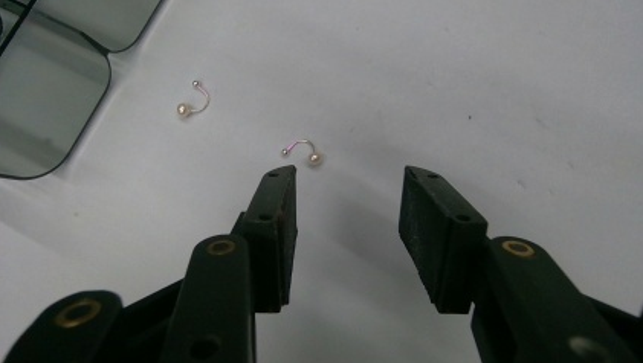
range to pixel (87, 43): 14.9 centimetres.
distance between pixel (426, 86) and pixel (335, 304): 9.6 centimetres.
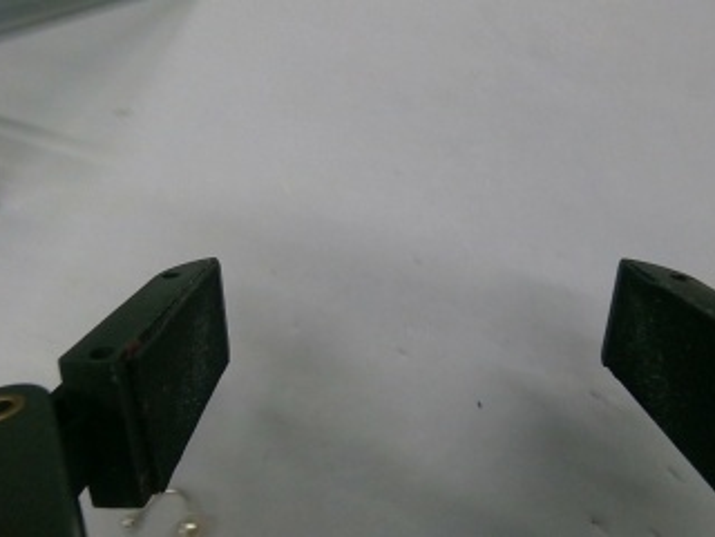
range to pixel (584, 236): 13.5 centimetres.
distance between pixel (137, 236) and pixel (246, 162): 3.9 centimetres.
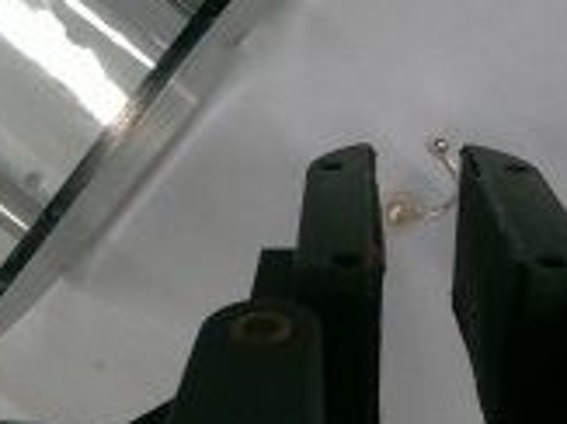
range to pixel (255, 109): 12.7 centimetres.
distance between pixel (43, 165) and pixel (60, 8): 2.7 centimetres.
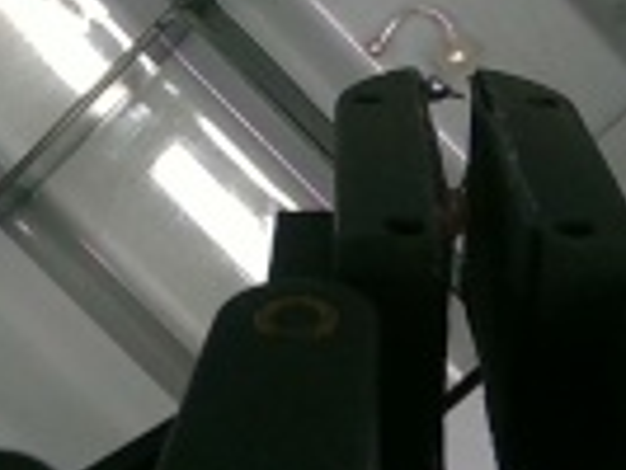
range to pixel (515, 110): 9.2 centimetres.
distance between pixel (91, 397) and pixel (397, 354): 11.9 centimetres.
